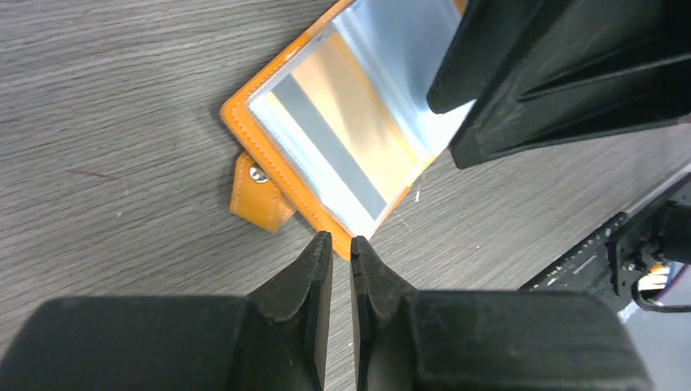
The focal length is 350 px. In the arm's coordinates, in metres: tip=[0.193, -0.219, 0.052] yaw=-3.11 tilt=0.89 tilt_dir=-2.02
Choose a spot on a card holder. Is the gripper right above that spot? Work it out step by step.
Card holder: pixel (339, 130)
Spot straight below the gripper: (301, 224)
Gap right in the image: about 0.014 m
Gap up in the image: about 0.048 m
Image right, in the arm's axes = (cos(yaw), sin(yaw)) = (cos(-3.11), sin(-3.11)) = (-1.000, -0.032)
Image up, in the arm's axes = (-sin(yaw), cos(yaw)) = (0.032, -1.000)
Move = gap right * image right + gap up * image up = 0.014 * (-1.000, -0.032) + 0.048 * (0.032, -1.000) = (-0.012, -0.048) m
Goal = tip + move = (0.193, -0.219) + (-0.012, -0.048) = (0.181, -0.267) m
Distance to move = sqrt((-0.012)^2 + (-0.048)^2) = 0.049 m
Lined up (within 0.02 m)? 0.049 >= 0.02, so no
